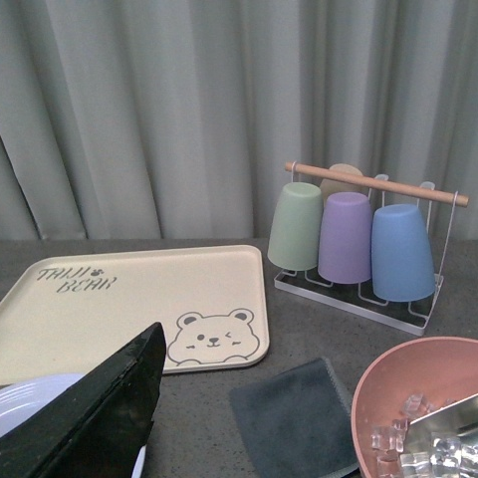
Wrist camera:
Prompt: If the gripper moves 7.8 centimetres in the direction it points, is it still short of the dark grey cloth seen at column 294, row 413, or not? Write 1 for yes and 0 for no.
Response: 1

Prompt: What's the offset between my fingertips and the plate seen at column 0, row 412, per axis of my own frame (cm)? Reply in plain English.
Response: Your fingertips get to the plate seen at column 0, row 412 if you move the hand 30.0 centimetres left, 27.7 centimetres down and 18.0 centimetres forward.

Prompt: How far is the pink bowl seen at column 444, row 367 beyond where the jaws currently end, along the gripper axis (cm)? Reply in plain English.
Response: Ignoring sideways offset, the pink bowl is ahead of the fingertips along the gripper's pointing direction by 19.9 centimetres.

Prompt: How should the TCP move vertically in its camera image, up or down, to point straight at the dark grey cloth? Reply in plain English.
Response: Seen from the hand camera, aiming at the dark grey cloth calls for a shift down.

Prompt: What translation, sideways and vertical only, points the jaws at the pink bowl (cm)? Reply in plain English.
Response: In the wrist camera view, aligning the jaws with the pink bowl takes a move of 14.4 centimetres right and 23.0 centimetres down.

